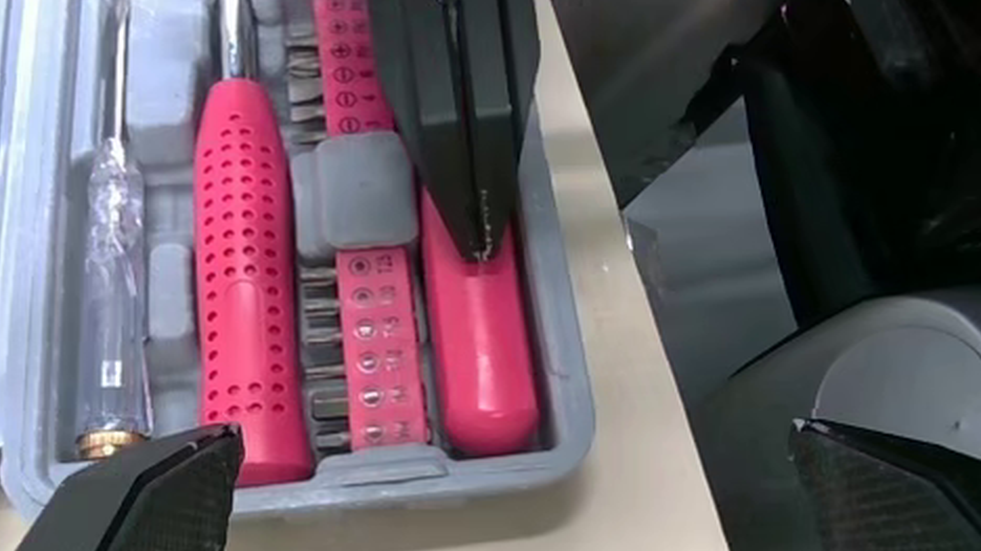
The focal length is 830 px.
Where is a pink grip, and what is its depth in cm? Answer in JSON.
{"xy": [244, 208], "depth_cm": 18.3}
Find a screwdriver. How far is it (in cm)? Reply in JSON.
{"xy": [114, 417], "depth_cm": 16.7}
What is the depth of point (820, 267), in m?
0.334
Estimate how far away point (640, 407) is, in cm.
18.0
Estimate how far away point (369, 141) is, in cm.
19.0
